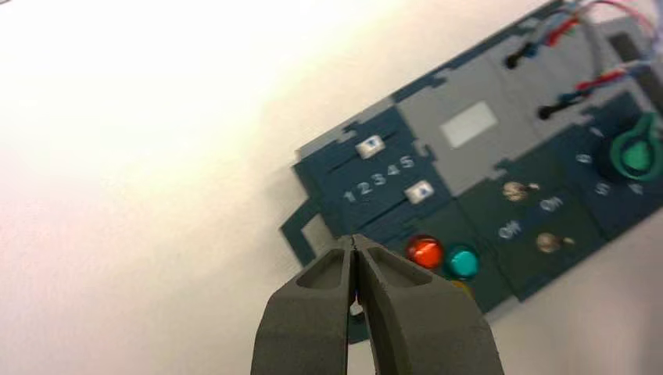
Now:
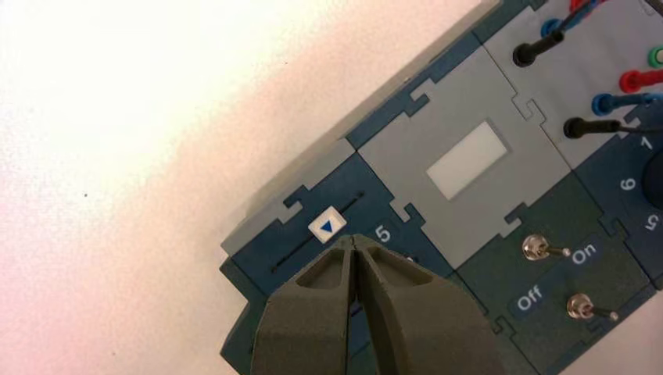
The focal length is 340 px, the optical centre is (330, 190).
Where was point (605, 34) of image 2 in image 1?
[566, 57]
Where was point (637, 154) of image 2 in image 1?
[590, 138]
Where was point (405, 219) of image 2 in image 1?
[422, 154]
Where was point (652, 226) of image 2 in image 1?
[602, 191]
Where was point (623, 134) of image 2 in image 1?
[579, 122]
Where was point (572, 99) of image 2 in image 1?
[543, 94]
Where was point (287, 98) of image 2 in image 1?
[346, 87]
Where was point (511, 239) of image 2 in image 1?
[498, 182]
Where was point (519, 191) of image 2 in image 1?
[504, 150]
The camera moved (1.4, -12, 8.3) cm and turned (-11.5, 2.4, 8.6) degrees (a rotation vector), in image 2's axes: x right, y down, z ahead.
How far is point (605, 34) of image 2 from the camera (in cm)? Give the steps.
Match in image 1: (566, 57)
Lens distortion: small
Corrected for the turn = (566, 57) rotated by (11.5, -2.4, -8.6) degrees = (542, -62)
Disparity in y = -62 − 34 = -96 px
Pixels from centre = -62 − 190 = -252 px
Depth = (focal length × move down − pixels from centre × move ahead) ÷ disparity = (340 × (-12) − (-252) × 8.3) ÷ (-96) = (-4080 − (-2091.6)) ÷ (-96) = -1988.4 ÷ (-96) = 20.7 cm
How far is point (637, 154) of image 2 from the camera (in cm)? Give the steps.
Match in image 1: (590, 138)
Lens distortion: small
Corrected for the turn = (590, 138) rotated by (11.5, -2.4, -8.6) degrees = (568, 28)
Disparity in y = 28 − 154 = -126 px
Pixels from centre = 28 − 190 = -162 px
Depth = (focal length × move down − pixels from centre × move ahead) ÷ disparity = (340 × (-12) − (-162) × 8.3) ÷ (-126) = (-4080 − (-1344.6)) ÷ (-126) = -2735.4 ÷ (-126) = 21.7 cm
